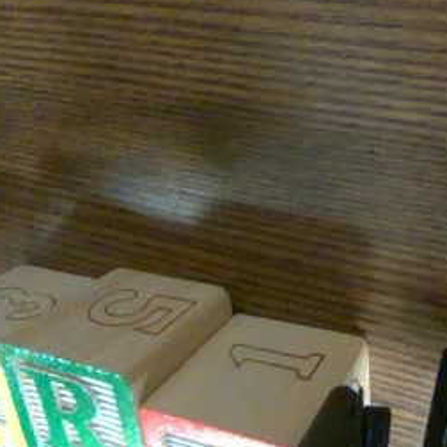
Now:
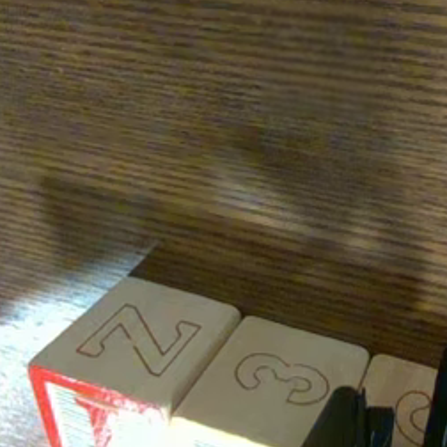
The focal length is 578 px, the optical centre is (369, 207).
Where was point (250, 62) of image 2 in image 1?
out of view
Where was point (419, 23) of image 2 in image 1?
[102, 12]
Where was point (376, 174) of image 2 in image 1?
[100, 148]
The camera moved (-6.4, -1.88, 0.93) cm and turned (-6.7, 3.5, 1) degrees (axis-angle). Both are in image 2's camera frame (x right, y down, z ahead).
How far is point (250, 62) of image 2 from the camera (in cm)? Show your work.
Match in image 1: out of view, so can't triangulate
Depth ≈ 10.0 cm
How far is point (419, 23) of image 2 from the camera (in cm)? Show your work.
Match in image 1: (102, 12)
Lens distortion: small
Corrected for the turn = (102, 12) rotated by (6.7, -3.5, -1) degrees = (39, -69)
Parallax in x = 39 − 419 = -380 px
Pixels from centre = 39 − 369 = -330 px
Depth = (focal length × move right − pixels from centre × move ahead) / parallax = (578 × (-6.4) − (-330) × 0.93) / (-380) = (-3699.2 − (-306.9)) / (-380) = -3392.3 / (-380) = 8.9 cm
